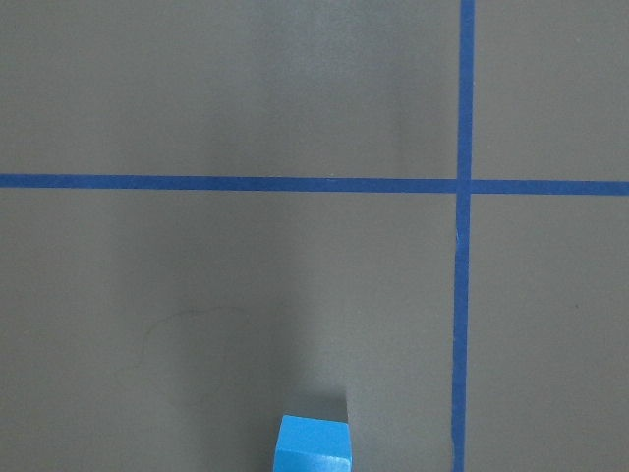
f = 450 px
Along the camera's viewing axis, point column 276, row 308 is 33.5 cm out.
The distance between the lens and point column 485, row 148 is 32.8 cm.
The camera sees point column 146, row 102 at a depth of 33.1 cm.
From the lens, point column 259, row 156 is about 33.1 cm away.
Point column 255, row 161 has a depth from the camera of 33.1 cm.
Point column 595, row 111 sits 32.5 cm from the camera.
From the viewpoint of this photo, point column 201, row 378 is 33.7 cm away.
